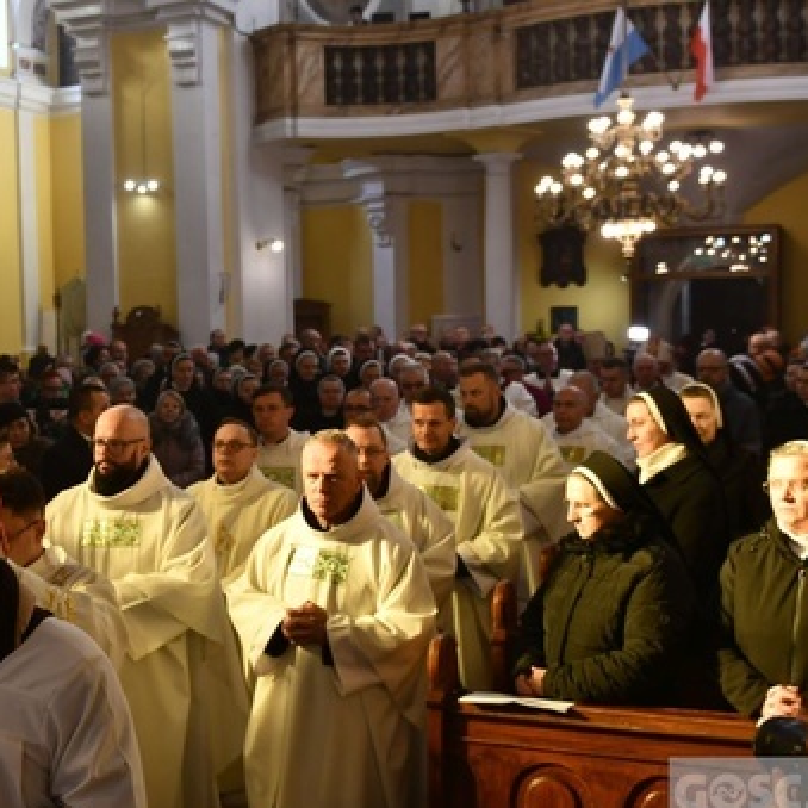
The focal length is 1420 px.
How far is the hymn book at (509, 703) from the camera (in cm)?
438.5
